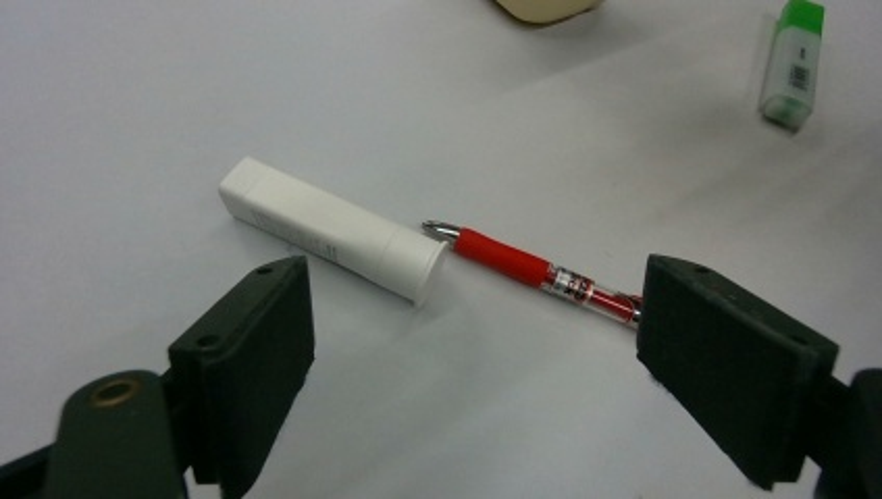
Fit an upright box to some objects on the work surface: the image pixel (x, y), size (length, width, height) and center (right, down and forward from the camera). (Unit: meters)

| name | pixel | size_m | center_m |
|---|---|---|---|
| beige plastic object | [398, 258] | [0.089, 0.022, 0.023] | [-0.043, -0.006, 0.176] |

